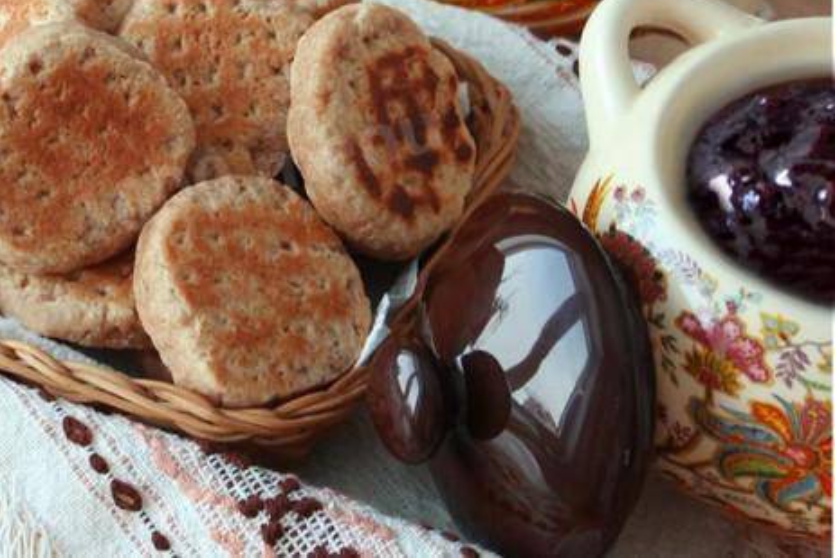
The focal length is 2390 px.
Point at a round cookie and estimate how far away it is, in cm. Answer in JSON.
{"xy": [379, 130], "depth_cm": 66.7}
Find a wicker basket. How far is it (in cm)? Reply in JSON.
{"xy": [109, 383], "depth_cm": 63.0}
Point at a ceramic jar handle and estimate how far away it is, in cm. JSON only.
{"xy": [617, 35], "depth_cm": 61.9}
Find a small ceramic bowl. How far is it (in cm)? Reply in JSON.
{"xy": [695, 286], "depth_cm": 57.6}
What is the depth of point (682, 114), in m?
0.60
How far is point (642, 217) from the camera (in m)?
0.59
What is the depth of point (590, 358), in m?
0.58
